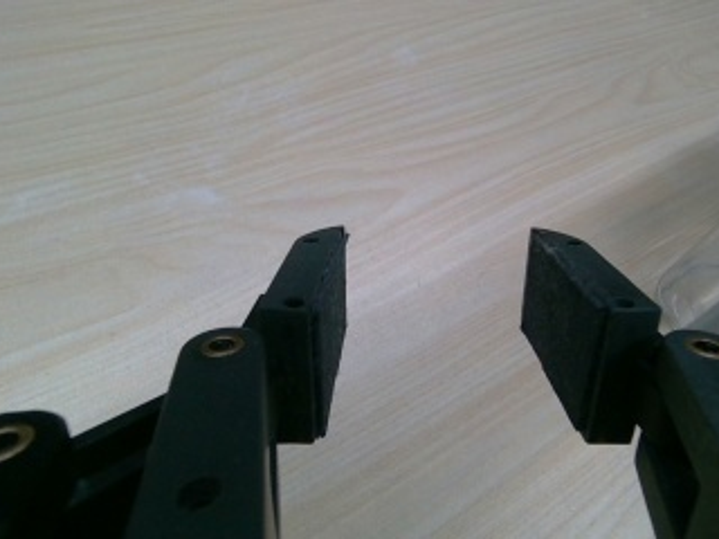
pixel 59,248 range from camera (mm) = 206
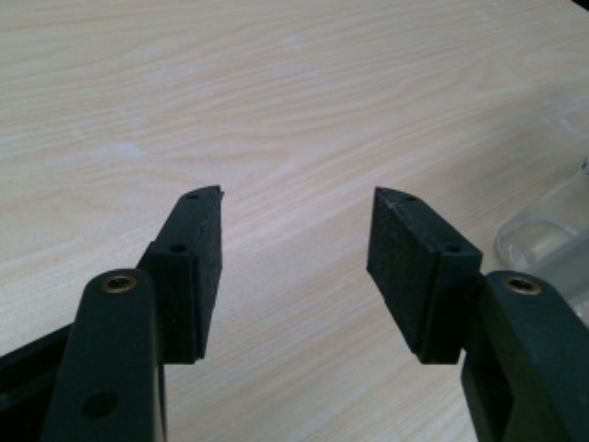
pixel 356,277 range from camera (mm) = 207
